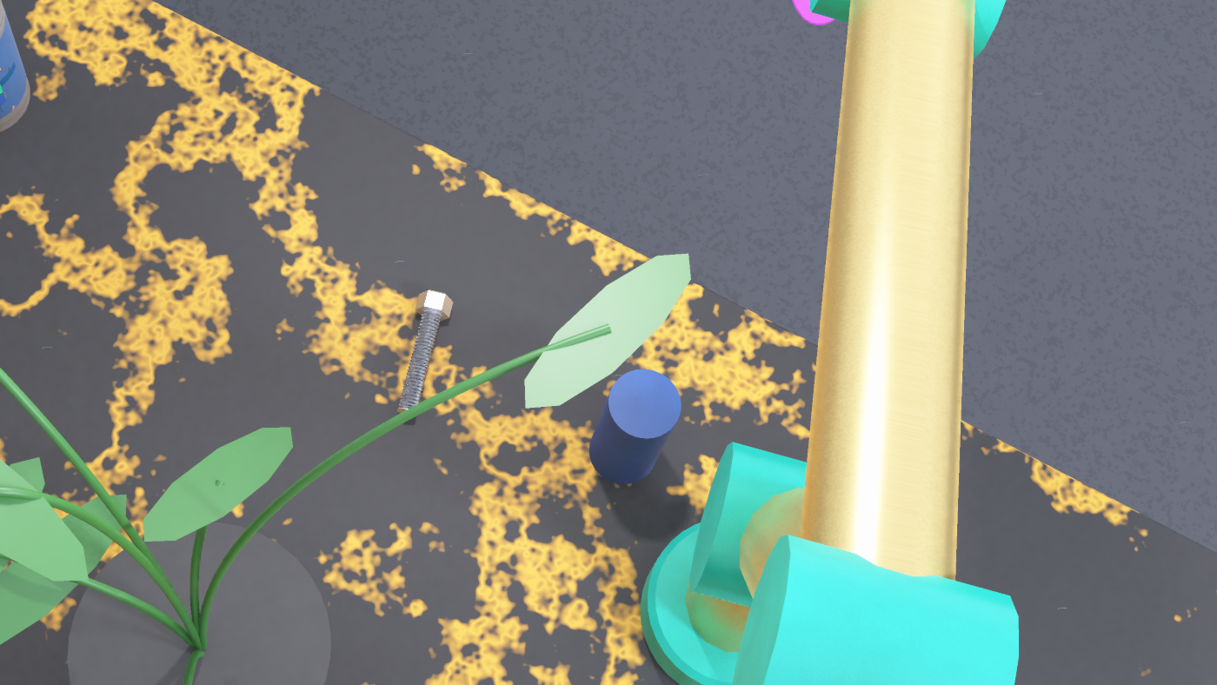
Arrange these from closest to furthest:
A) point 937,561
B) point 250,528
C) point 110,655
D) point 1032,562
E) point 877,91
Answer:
point 937,561 < point 250,528 < point 877,91 < point 110,655 < point 1032,562

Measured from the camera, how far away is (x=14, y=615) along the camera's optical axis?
81.9 centimetres

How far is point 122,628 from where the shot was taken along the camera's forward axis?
0.91 meters

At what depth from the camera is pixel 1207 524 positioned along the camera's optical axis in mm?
2025

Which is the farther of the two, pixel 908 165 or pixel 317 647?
pixel 317 647

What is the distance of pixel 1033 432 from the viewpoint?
6.685ft

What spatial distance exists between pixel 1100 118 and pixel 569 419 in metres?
1.30

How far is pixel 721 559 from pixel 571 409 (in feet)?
0.83

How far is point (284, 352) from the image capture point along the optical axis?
3.584ft

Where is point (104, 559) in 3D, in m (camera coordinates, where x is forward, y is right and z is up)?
(1.033, -0.289, -0.125)

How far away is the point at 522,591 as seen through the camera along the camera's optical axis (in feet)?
3.48

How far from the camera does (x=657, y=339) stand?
44.42 inches

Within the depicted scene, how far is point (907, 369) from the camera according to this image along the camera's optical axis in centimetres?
70.6

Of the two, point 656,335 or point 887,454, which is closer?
point 887,454

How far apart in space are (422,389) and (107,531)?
0.41m

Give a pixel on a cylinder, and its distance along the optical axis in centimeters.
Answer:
(634, 426), 101.0 centimeters

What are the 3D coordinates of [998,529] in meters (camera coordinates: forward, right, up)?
(1.113, 0.241, -0.116)

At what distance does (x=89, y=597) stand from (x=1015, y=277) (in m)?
1.42
